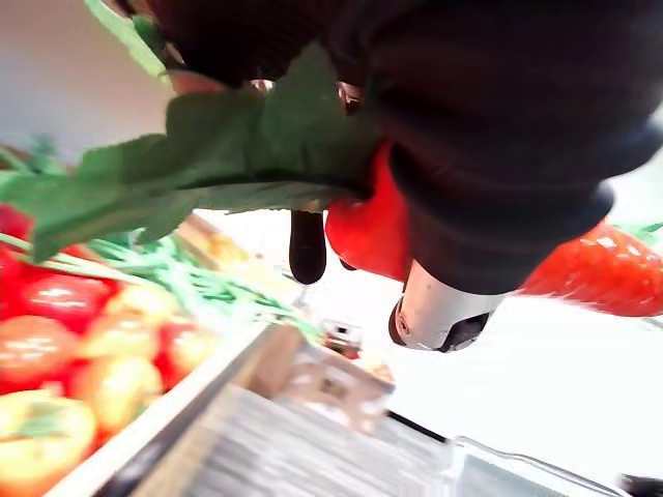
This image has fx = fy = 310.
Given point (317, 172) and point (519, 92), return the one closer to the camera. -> point (519, 92)
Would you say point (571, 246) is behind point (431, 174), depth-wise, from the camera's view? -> Yes
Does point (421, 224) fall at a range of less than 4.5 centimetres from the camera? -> No
